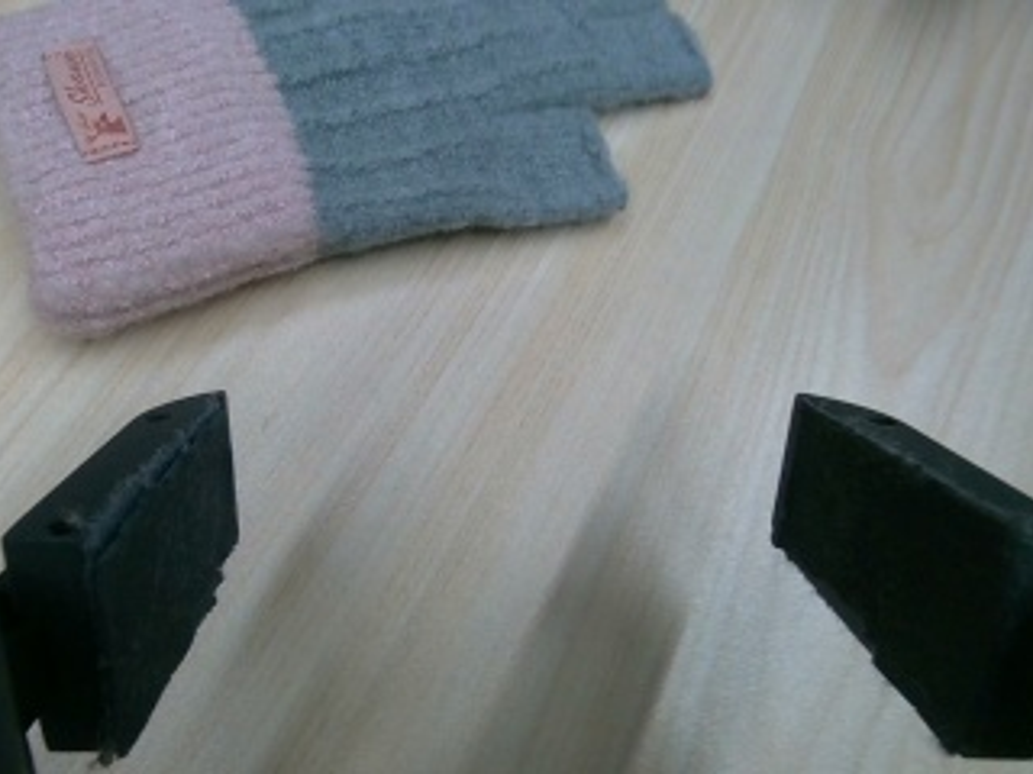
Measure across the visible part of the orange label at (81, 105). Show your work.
Real size ~ 1.1 cm
Opposite edges: (61, 115), (114, 91)
Size in the image = sqrt((114 - 61)**2 + (115 - 91)**2) = 58 px
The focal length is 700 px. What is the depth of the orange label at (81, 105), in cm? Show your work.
Depth = focal length * real size / size in the image = 700 * 1.1 / 58 = 13.3 cm
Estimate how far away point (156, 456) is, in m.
0.076
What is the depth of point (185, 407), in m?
0.089
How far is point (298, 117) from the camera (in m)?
0.146
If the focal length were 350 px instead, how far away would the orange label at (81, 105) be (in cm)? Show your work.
Depth = focal length * real size / size in the image = 350 * 1.1 / 58 = 6.6 cm
